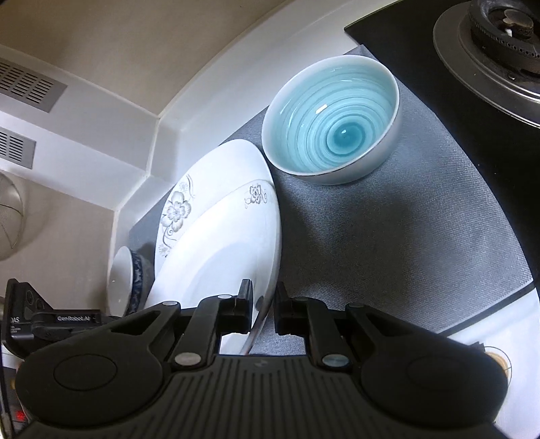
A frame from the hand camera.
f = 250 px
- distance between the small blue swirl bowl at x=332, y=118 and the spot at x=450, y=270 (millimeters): 160
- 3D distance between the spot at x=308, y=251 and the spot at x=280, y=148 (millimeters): 87
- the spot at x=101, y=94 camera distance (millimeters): 331
